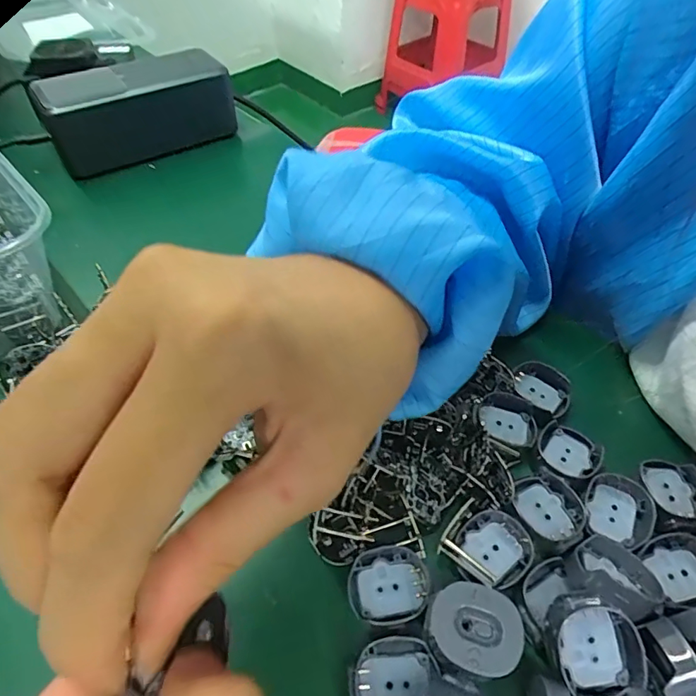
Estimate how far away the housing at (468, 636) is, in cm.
15.7
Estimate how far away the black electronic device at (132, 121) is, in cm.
36.2
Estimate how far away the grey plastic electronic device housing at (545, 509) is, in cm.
19.2
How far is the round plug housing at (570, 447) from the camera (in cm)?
20.8
